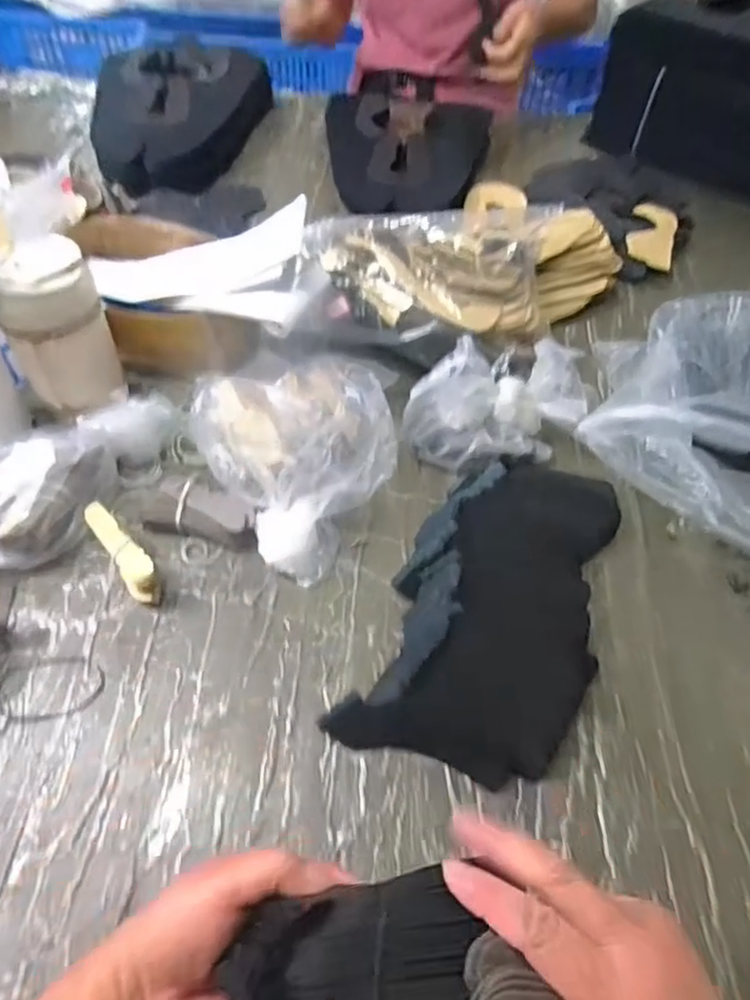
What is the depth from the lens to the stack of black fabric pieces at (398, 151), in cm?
93.6
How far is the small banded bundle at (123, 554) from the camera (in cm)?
49.7
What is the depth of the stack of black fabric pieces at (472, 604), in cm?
48.4
